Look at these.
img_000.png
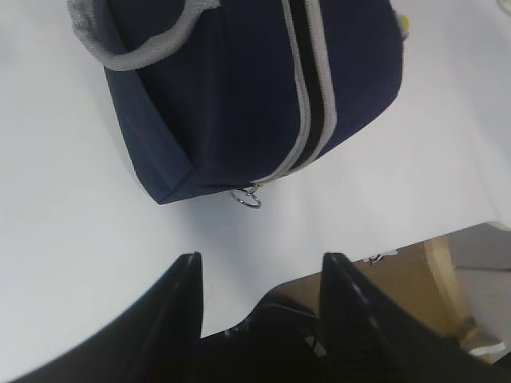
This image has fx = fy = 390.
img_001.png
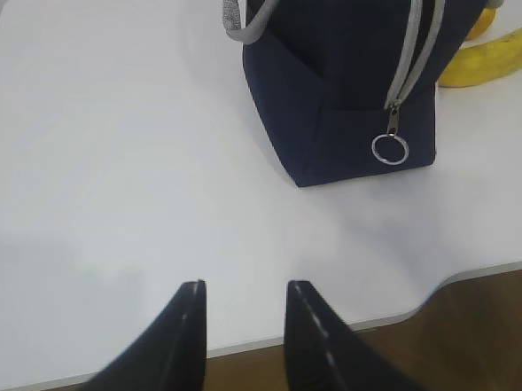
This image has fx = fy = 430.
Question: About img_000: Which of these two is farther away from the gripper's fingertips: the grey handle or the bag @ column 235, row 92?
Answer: grey handle

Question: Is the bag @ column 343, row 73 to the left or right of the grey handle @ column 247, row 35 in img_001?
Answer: right

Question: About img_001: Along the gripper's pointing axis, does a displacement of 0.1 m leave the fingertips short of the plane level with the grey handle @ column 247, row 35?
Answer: Yes

